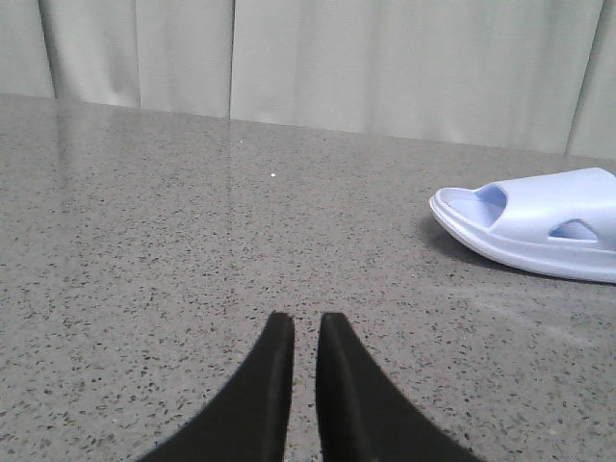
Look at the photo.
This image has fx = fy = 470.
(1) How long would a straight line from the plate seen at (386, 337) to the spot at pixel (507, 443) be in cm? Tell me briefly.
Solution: This image doesn't seem to have a plate in it.
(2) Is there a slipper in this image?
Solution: Yes.
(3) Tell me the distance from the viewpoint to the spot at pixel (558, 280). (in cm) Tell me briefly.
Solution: The distance from the camera to the spot at pixel (558, 280) is 32.0 cm.
